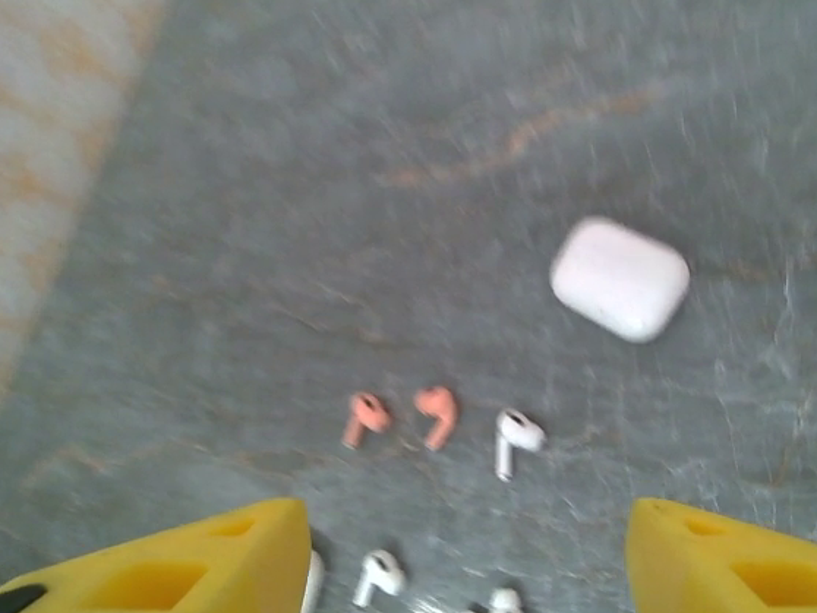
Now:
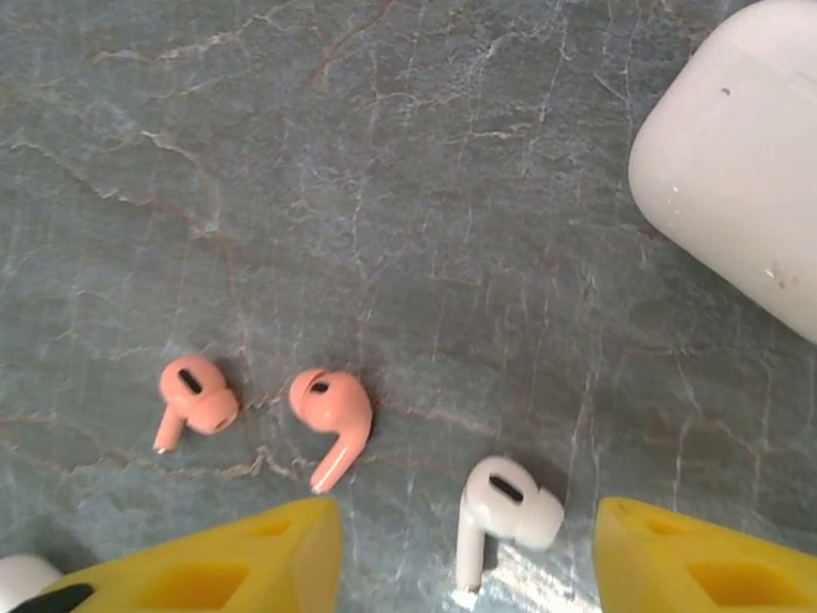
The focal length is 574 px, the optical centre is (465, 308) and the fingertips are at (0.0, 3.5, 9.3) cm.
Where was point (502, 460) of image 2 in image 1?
[513, 409]
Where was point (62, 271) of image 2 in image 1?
[290, 369]
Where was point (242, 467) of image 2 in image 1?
[391, 452]
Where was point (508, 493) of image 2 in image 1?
[518, 421]
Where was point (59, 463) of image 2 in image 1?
[283, 471]
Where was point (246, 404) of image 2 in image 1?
[394, 418]
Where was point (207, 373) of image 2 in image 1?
[374, 399]
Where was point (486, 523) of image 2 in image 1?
[510, 439]
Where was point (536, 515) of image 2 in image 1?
[530, 431]
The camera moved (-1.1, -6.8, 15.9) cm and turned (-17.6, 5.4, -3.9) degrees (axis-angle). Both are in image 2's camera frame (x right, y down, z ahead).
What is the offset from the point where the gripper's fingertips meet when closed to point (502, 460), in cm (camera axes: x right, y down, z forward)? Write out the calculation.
In image 1: (513, 409)
Lens distortion: small
With the camera's turn undone = (513, 409) rotated by (17.6, -5.4, 3.9) degrees = (457, 232)
Parallax in y = 232 - 460 = -228 px
Pixels from centre = 232 - 308 = -76 px
Depth = (focal length * move down - pixels from centre * move ahead) / parallax = (574 * (-6.8) - (-76) * 15.9) / (-228) = (-3903.2 - (-1208.4)) / (-228) = -2694.8 / (-228) = 11.8 cm
Right of the camera = (x - centre x) * depth / focal length = (502 - 465) * 11.8 / 574 = 0.8 cm
Down from the camera = (y - centre y) * depth / focal length = (460 - 308) * 11.8 / 574 = 3.1 cm
Offset = (right, down, depth) - fingertips = (0.8, 3.1, 11.8) - (0.0, 3.5, 9.3) = (0.8, -0.4, 2.5) cm
Would the fingertips close on that exact spot? no
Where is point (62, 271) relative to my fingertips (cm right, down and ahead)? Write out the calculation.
In image 1: (290, 369)
Lens distortion: small
With the camera's turn undone = (290, 369) rotated by (17.6, -5.4, 3.9) degrees = (227, 175)
Parallax in x = 227 - 62 = 165 px
Pixels from centre = 227 - 465 = -238 px
Depth = (focal length * move right - pixels from centre * move ahead) / parallax = (574 * (-1.1) - (-238) * 15.9) / 165 = (-631.4 - (-3784.2)) / 165 = 3152.8 / 165 = 19.1 cm
Right of the camera: about -13.6 cm
Down from the camera: about -1.2 cm
Offset = (right, down, depth) - fingertips = (-13.6, -1.2, 19.1) - (0.0, 3.5, 9.3) = (-13.6, -4.7, 9.8) cm
Would the fingertips close on that exact spot? no
